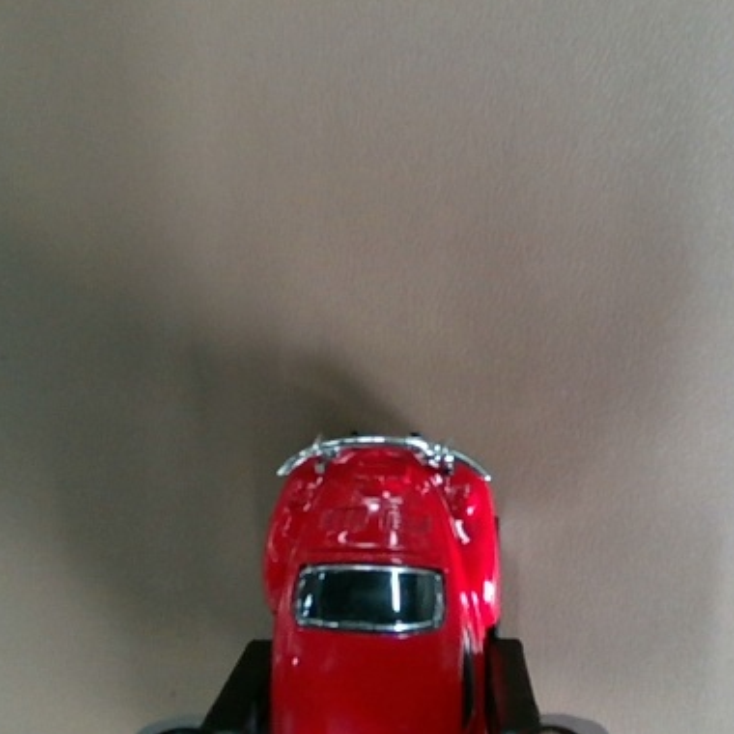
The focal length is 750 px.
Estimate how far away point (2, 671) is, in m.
0.184
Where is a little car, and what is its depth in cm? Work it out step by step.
Location: (381, 557)
Endpoints: (273, 644), (483, 644)
Size in the image = 483 - 273 = 210 px
Actual size ~ 3.8 cm
Depth = focal length * actual size / size in the image = 750 * 3.8 / 210 = 13.6 cm
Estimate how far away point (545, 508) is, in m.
0.151
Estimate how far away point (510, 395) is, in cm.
14.7
